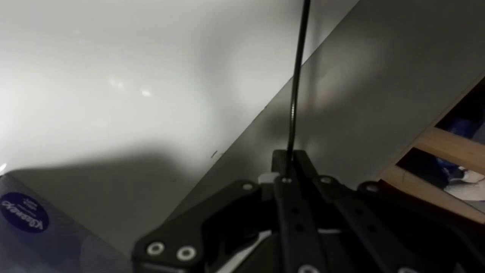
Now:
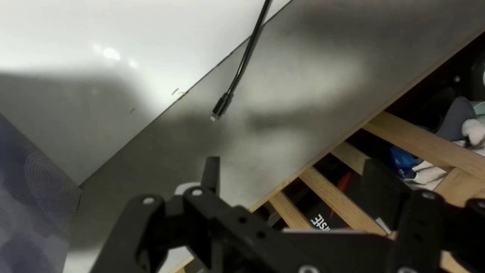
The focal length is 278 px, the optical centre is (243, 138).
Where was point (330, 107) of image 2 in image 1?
[372, 139]
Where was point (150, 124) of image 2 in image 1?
[195, 187]
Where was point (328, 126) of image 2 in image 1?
[373, 159]
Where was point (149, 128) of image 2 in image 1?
[192, 193]
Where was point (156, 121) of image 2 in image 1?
[201, 183]
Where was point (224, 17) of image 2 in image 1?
[256, 74]
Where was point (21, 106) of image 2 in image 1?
[71, 195]
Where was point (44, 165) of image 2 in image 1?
[98, 249]
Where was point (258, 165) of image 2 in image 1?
hidden
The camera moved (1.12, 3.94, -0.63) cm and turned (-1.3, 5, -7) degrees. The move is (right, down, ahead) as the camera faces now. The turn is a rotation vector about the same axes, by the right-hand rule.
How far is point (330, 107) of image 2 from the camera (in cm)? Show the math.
Match in image 1: (372, 139)
Lens distortion: small
With the camera's turn undone = (372, 139) rotated by (1.3, -5, 7) degrees = (343, 146)
Shift in y = 146 - 107 = 39 px
Pixels from centre = 146 - 138 = 8 px
Depth = (focal length × move down - pixels from centre × move ahead) / shift = (278 × 3.94 - 8 × (-0.63)) / 39 = (1095.32 - (-5.04)) / 39 = 1100.36 / 39 = 28.2 cm
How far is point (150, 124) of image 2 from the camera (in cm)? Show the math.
Match in image 1: (195, 187)
Lens distortion: small
With the camera's turn undone = (195, 187) rotated by (1.3, -5, 7) degrees = (164, 174)
Shift in y = 174 - 124 = 50 px
Pixels from centre = 174 - 138 = 36 px
Depth = (focal length × move down - pixels from centre × move ahead) / shift = (278 × 3.94 - 36 × (-0.63)) / 50 = (1095.32 - (-22.68)) / 50 = 1118 / 50 = 22.4 cm
